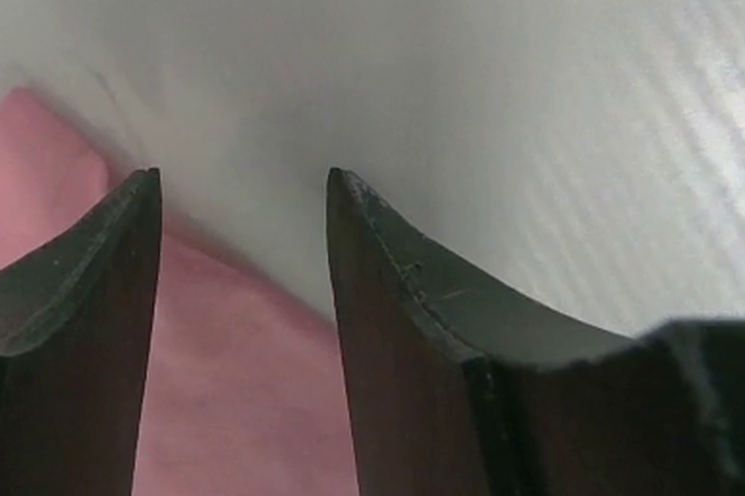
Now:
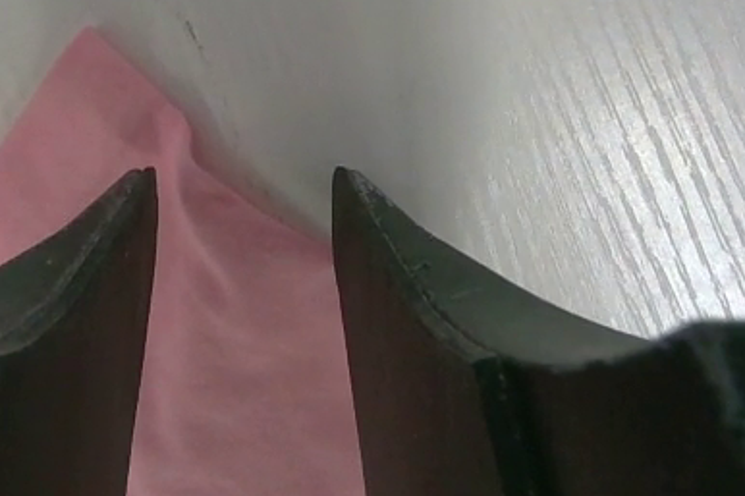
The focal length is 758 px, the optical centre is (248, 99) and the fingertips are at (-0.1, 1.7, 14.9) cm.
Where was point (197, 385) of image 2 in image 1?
[152, 408]
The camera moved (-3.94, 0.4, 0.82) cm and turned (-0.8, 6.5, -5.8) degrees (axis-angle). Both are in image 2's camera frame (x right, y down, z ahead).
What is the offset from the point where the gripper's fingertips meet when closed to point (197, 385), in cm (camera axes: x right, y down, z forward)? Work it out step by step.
Match in image 1: (152, 408)
Lens distortion: small
With the camera's turn undone = (152, 408) rotated by (0.8, -6.5, 5.8) degrees = (33, 387)
Disparity in x = 33 - 197 = -164 px
Pixels from centre = 33 - 248 = -215 px
Depth = (focal length * move right - pixels from centre * move ahead) / disparity = (758 * (-3.94) - (-215) * 0.82) / (-164) = (-2986.52 - (-176.3)) / (-164) = -2810.22 / (-164) = 17.1 cm
Right of the camera = (x - centre x) * depth / focal length = (197 - 248) * 17.1 / 758 = -1.2 cm
Down from the camera = (y - centre y) * depth / focal length = (385 - 99) * 17.1 / 758 = 6.5 cm
Offset = (right, down, depth) - fingertips = (-1.2, 6.5, 17.1) - (-0.1, 1.7, 14.9) = (-1.1, 4.8, 2.2) cm
Between the fingers? no
